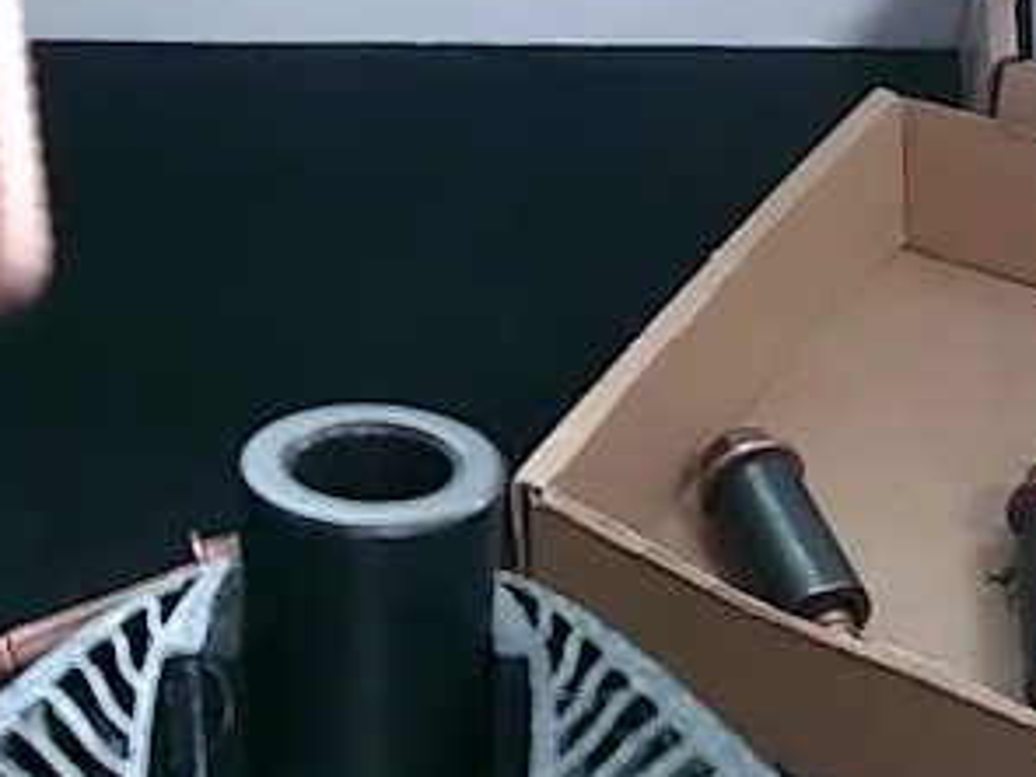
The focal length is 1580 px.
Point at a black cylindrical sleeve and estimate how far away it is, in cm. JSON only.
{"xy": [372, 705], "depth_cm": 11.8}
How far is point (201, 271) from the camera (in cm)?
40.6
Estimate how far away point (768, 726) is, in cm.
26.6
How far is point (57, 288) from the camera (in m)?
0.405
